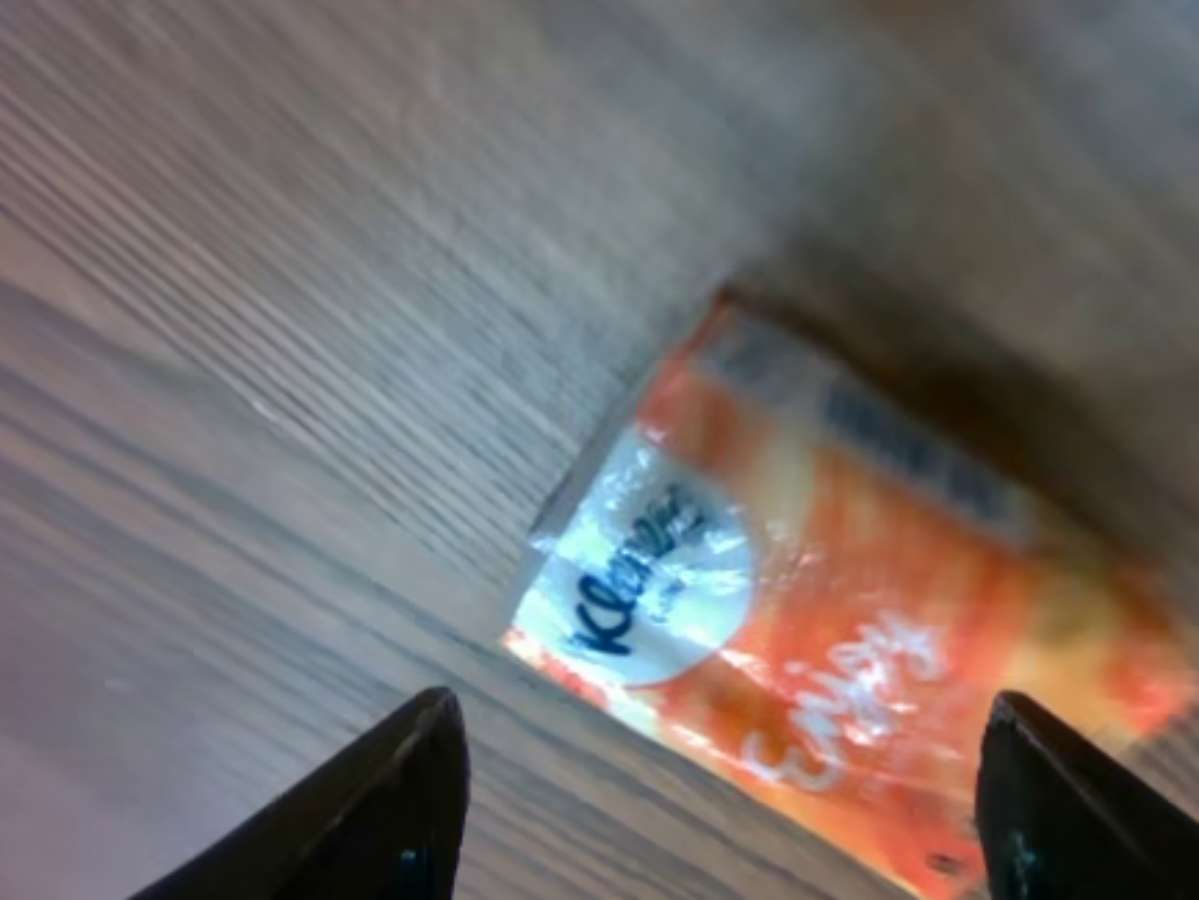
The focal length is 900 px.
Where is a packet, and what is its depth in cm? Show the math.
Position in the image: (809, 582)
Opposite edges: (742, 787), (967, 458)
Apparent size = √((967 - 742)² + (787 - 458)²) = 399 px
Real size ≈ 4.9 cm
Depth = focal length · real size / apparent size = 900 · 4.9 / 399 = 11.1 cm
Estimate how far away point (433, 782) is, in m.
0.086
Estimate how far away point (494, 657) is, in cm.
15.8
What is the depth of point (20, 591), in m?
0.179
